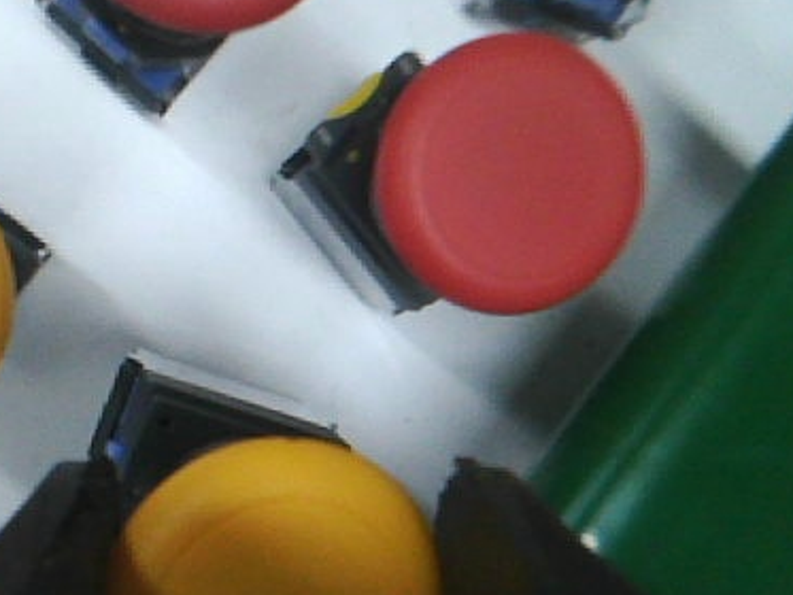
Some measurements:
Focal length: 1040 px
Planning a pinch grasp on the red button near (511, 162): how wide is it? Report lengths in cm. 3.8
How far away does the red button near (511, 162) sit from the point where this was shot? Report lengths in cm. 14.3
